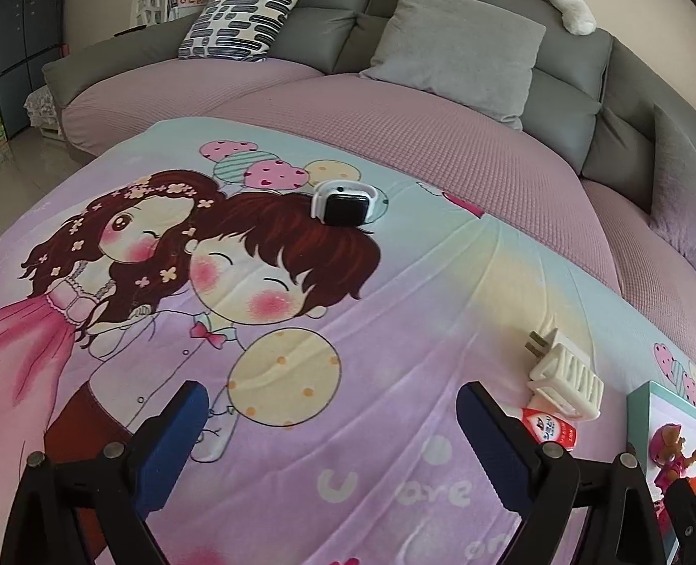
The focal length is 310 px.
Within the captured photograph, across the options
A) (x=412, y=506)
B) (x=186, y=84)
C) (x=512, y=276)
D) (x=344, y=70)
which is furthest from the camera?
(x=344, y=70)

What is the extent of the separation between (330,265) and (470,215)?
172 mm

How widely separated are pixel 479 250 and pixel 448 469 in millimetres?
189

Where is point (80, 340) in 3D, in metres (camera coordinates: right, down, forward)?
(-0.181, 0.037, 0.152)

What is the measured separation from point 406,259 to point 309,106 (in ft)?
1.211

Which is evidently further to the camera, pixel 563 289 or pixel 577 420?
pixel 563 289

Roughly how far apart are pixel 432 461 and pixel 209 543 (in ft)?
0.419

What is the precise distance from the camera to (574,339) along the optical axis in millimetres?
219

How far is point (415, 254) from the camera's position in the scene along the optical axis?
0.816 feet

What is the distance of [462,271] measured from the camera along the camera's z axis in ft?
0.804

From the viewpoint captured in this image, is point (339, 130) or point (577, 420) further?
point (339, 130)

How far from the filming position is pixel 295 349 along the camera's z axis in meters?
0.183

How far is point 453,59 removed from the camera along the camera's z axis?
55.7cm

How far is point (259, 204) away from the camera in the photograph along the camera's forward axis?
0.254 meters

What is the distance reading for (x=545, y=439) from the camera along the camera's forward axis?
14.8 cm

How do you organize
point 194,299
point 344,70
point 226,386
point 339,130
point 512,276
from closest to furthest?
point 226,386
point 194,299
point 512,276
point 339,130
point 344,70

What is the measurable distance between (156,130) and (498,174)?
1.624ft

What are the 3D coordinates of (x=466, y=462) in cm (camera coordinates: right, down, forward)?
(7.1, 10.3, 15.2)

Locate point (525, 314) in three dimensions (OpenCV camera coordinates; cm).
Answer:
(14.7, 2.4, 22.8)

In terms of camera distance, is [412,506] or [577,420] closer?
[412,506]

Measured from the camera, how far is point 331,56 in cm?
78.3

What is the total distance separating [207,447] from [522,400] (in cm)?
19.8

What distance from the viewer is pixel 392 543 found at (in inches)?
4.61
